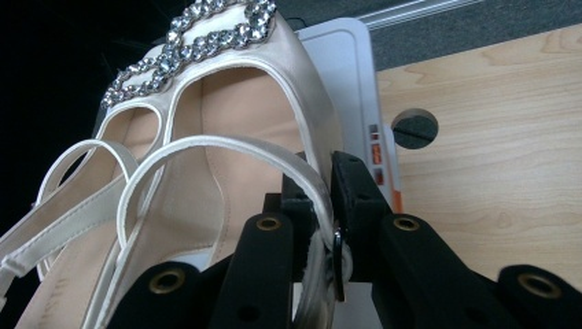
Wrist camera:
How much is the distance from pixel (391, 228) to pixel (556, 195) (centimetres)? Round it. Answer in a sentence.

They're about 29 centimetres apart.

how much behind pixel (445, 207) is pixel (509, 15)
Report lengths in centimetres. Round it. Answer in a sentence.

It's 65 centimetres farther away.

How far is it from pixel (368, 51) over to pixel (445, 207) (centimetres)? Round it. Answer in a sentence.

The distance is about 19 centimetres.

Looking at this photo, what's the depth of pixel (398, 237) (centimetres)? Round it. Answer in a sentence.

I'd estimate 7 centimetres.

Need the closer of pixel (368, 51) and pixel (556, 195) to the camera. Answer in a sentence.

That would be pixel (368, 51).

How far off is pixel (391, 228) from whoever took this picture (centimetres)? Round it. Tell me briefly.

Looks like 7 centimetres.

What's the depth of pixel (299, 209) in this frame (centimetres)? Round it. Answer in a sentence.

It's 8 centimetres away.

